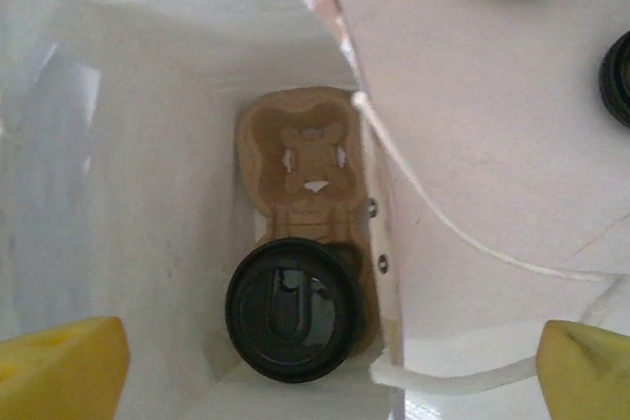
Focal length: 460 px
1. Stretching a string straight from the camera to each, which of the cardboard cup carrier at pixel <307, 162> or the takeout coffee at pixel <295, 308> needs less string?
The takeout coffee
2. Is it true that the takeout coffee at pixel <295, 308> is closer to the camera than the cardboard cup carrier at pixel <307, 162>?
Yes
